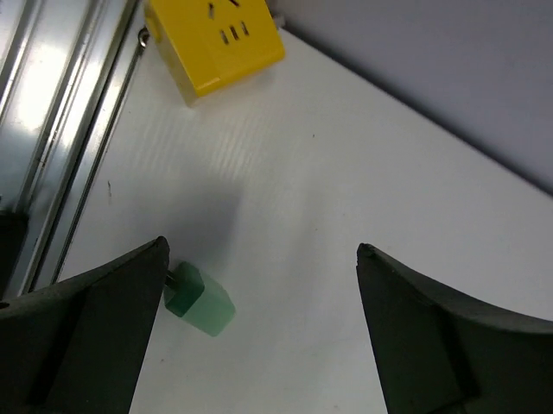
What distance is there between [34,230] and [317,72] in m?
0.231

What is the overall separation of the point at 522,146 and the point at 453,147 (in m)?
0.061

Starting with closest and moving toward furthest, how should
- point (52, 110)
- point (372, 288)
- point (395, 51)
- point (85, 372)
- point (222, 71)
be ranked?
point (85, 372) → point (372, 288) → point (222, 71) → point (52, 110) → point (395, 51)

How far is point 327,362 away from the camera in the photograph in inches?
12.68

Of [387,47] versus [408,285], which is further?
[387,47]

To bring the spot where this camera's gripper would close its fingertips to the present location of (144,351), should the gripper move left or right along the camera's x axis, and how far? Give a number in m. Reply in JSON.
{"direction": "left", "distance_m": 0.043}

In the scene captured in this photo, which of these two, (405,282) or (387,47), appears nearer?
(405,282)

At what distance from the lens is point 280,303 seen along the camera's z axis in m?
0.292

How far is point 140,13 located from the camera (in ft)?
0.709

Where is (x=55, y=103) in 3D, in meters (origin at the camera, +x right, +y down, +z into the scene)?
(-0.137, -0.066, 0.209)

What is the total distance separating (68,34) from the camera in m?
0.205

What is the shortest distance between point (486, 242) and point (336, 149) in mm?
215

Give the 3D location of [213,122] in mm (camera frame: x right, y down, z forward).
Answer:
(-45, -63, 246)

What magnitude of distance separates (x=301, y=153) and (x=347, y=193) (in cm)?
5.7

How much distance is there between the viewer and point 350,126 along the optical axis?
0.284m

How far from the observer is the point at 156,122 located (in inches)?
9.18

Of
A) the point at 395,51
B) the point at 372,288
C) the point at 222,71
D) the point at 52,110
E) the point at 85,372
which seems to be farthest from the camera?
the point at 395,51

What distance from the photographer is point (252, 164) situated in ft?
0.857

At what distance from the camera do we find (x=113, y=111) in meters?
0.223

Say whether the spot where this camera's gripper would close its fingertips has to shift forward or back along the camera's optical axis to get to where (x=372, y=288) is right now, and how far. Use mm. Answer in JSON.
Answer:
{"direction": "back", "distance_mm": 25}

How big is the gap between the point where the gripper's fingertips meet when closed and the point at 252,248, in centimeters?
12.6

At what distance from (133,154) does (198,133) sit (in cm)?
4.7

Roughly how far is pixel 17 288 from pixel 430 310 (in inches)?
9.86

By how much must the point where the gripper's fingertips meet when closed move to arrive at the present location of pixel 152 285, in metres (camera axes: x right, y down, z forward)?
(-0.042, 0.012, -0.018)

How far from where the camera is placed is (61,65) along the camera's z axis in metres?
0.206

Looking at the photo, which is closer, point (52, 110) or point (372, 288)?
point (372, 288)

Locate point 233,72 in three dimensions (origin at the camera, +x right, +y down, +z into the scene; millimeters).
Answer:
(-23, -76, 187)
